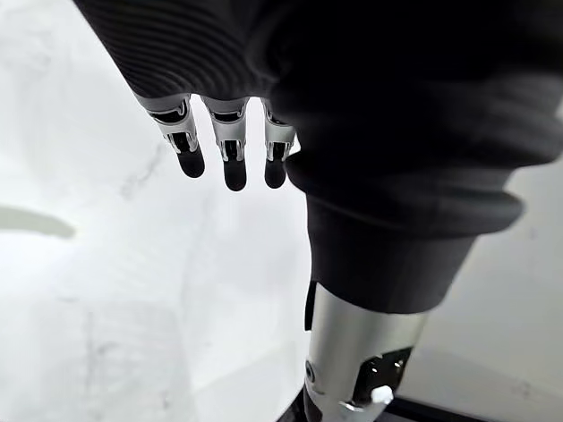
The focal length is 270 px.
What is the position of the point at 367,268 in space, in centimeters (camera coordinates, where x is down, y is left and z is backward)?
(1.3, -1.9, -6.0)

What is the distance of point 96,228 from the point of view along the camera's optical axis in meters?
0.256

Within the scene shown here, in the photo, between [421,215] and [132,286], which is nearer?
[421,215]

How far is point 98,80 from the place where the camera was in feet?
0.883

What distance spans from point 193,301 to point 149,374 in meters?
0.086

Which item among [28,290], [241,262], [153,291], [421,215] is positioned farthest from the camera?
[241,262]

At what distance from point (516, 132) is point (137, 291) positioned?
1.041ft

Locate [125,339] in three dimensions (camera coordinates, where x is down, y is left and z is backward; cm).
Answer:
(12.8, 15.5, -26.7)

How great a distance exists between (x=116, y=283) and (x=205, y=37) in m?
0.270

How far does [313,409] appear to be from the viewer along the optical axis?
8.3 centimetres

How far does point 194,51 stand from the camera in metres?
0.072

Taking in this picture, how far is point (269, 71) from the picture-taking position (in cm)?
6.2

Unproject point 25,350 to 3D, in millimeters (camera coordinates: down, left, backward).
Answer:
(108, 198, -206)

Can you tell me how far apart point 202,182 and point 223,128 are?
0.731 feet

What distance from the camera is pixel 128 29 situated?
0.223 ft

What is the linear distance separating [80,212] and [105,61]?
0.499 feet

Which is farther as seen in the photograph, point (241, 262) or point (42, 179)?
point (241, 262)

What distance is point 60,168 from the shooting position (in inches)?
9.37

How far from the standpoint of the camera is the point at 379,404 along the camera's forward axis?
0.249 feet

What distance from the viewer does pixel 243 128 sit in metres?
0.161

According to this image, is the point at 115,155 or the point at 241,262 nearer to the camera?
the point at 115,155

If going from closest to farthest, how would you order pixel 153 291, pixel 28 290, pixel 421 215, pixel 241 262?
pixel 421 215, pixel 28 290, pixel 153 291, pixel 241 262

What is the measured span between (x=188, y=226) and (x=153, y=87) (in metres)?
0.264
